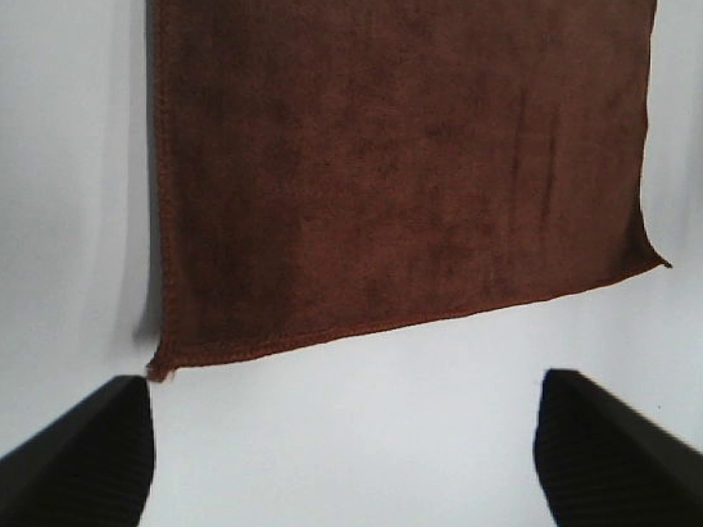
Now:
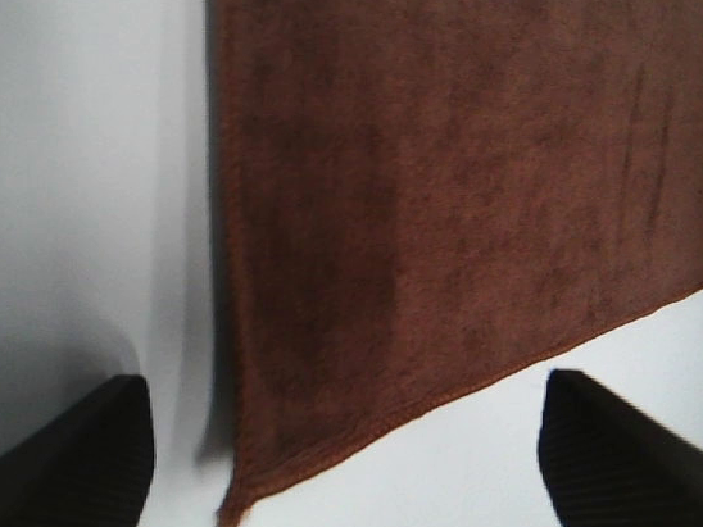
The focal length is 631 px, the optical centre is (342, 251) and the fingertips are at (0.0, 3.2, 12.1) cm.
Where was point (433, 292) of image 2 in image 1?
[335, 241]
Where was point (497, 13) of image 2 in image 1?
[385, 29]
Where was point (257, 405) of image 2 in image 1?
[183, 298]
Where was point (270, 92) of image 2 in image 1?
[194, 64]
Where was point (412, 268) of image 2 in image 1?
[316, 218]
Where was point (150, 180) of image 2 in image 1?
[101, 117]
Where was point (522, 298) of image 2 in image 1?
[419, 261]
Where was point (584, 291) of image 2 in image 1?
[479, 267]
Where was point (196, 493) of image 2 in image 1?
[133, 359]
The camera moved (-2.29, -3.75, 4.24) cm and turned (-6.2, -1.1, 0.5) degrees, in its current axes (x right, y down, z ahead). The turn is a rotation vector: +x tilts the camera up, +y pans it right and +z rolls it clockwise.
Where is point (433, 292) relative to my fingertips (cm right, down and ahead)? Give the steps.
Match in image 1: (335, 241)
Lens distortion: small
With the camera's turn undone = (335, 241) rotated by (6.2, 1.1, -0.5) degrees = (347, 172)
Parallax in y = 172 - 292 = -120 px
Pixels from centre = 172 - 251 = -79 px
Depth = (focal length × move down - pixels from centre × move ahead) / parallax = (631 × (-3.75) - (-79) × 4.24) / (-120) = (-2366.25 - (-334.96)) / (-120) = -2031.29 / (-120) = 16.9 cm
Right of the camera = (x - centre x) × depth / focal length = (433 - 342) × 16.9 / 631 = 2.4 cm
Down from the camera = (y - centre y) × depth / focal length = (292 - 251) × 16.9 / 631 = 1.1 cm
Offset = (right, down, depth) - fingertips = (2.4, 1.1, 16.9) - (0.0, 3.2, 12.1) = (2.4, -2.1, 4.8) cm
Between the fingers? no
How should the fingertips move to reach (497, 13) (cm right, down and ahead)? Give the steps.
Match in image 1: (385, 29)
Lens distortion: small
With the camera's turn undone = (385, 29) rotated by (6.2, 1.1, -0.5) degrees = (397, -52)
Parallax in x = 397 - 497 = -100 px
Pixels from centre = 397 - 342 = 55 px
Depth = (focal length × move right - pixels from centre × move ahead) / parallax = (631 × (-2.29) - 55 × 4.24) / (-100) = (-1444.99 - 233.2) / (-100) = -1678.19 / (-100) = 16.8 cm
Right of the camera = (x - centre x) × depth / focal length = (497 - 342) × 16.8 / 631 = 4.1 cm
Down from the camera = (y - centre y) × depth / focal length = (13 - 251) × 16.8 / 631 = -6.3 cm
Offset = (right, down, depth) - fingertips = (4.1, -6.3, 16.8) - (0.0, 3.2, 12.1) = (4.1, -9.5, 4.7) cm
Between the fingers? no
